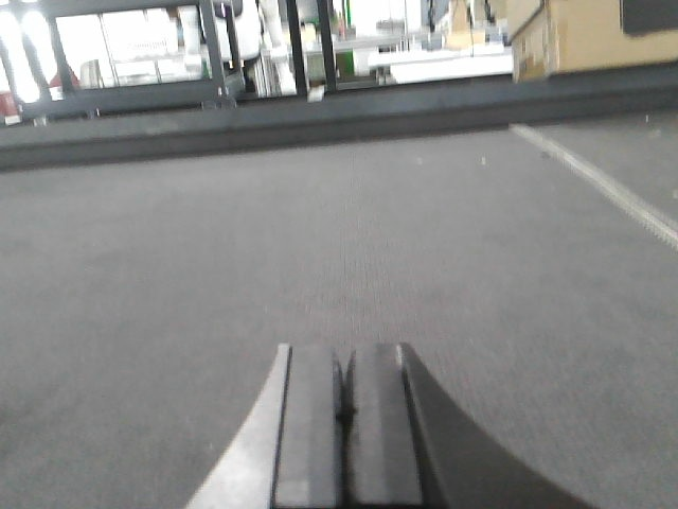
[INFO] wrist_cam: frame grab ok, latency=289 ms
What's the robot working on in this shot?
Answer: No clear task is visible; the gripper is just over a mostly empty dark surface.
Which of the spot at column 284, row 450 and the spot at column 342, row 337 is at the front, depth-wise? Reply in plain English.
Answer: The spot at column 284, row 450 is closer to the camera.
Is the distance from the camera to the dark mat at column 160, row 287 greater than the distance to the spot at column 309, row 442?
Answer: yes
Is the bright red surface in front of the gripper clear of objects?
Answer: The surface is dark grey, not bright red, and the area right in front of the gripper looks clear.
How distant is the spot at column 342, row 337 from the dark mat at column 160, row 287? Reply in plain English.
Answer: Around 20.3 cm, point to point.
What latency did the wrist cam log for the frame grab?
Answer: The log shows a latency of 289 ms.
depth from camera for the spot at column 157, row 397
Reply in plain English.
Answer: The camera is 34.4 cm from the spot at column 157, row 397.
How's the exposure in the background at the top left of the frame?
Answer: Overexposed, with blown-out bright spots
